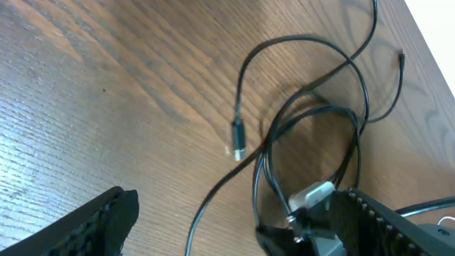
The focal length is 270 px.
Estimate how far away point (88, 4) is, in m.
0.20
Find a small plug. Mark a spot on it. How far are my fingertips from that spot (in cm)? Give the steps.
Where the fingertips would meet: pixel (232, 203), depth ≈ 9.5 cm
Small plug: pixel (237, 125), depth ≈ 29.0 cm
Forward = object depth − fingertip depth = 29.0 − 9.5 = 19.5 cm
Right of the fingertips ≈ 0.4 cm
Down from the fingertips ≈ -1.6 cm
Distance = √(forward² + right² + down²) = √(19.5² + 0.4² + (-1.6)²) = 19.6 cm
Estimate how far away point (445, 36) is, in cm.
44.9
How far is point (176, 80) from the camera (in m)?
0.25
